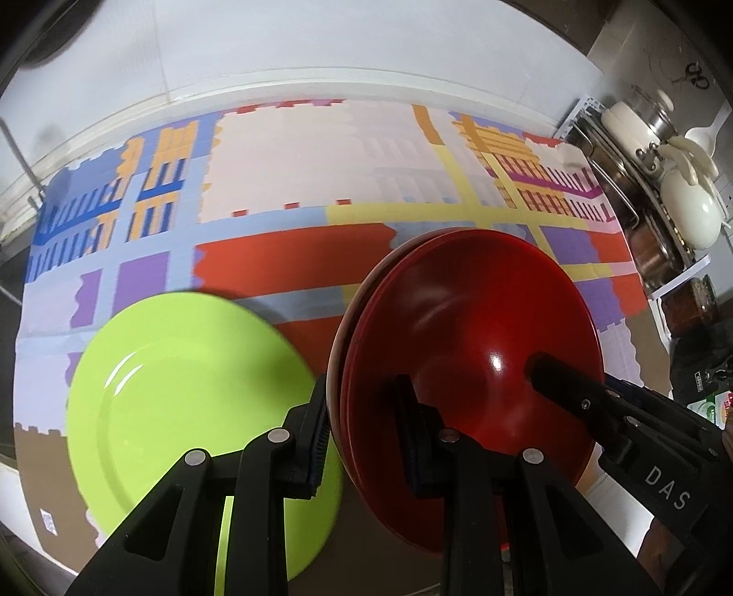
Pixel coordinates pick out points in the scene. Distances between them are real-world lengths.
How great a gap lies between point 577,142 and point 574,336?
1.867ft

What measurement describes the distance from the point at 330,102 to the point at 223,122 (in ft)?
0.48

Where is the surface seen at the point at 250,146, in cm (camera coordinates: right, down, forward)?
(-12.8, -18.8, 26.2)

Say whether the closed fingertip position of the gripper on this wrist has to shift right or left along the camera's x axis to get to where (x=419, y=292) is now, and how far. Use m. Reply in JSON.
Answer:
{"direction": "right", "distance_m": 0.024}

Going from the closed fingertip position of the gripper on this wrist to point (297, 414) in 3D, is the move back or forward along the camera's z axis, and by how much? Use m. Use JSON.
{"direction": "back", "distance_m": 0.042}

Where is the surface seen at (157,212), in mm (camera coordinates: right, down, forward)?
(-206, -99, 215)

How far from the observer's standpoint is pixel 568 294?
109 millimetres

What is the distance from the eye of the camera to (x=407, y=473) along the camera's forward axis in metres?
0.07

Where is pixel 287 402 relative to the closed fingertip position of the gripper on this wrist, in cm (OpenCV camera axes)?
(-4.5, 1.9, 2.8)

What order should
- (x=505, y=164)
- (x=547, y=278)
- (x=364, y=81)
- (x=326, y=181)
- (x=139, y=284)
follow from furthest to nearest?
(x=505, y=164), (x=364, y=81), (x=326, y=181), (x=139, y=284), (x=547, y=278)

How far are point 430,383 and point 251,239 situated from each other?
18.2 centimetres

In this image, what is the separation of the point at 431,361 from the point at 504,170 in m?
0.34

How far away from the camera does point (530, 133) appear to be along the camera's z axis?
0.41 m

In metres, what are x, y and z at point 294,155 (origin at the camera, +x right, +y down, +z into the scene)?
(-0.074, -0.170, 0.266)

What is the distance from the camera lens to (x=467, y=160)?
318 mm

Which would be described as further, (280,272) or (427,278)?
(280,272)

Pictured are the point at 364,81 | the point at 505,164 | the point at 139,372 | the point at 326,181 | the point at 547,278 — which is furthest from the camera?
the point at 505,164

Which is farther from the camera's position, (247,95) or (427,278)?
(247,95)

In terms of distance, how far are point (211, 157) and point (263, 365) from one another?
25.0 cm

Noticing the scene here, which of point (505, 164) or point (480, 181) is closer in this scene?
point (480, 181)

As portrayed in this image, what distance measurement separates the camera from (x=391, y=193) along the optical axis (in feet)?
0.87

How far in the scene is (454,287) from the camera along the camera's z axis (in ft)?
0.41

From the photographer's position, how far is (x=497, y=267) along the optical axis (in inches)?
4.67

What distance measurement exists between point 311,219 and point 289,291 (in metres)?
0.07

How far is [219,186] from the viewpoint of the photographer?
23.7 centimetres

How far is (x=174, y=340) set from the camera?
0.16 meters

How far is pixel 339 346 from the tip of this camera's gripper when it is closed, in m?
0.05
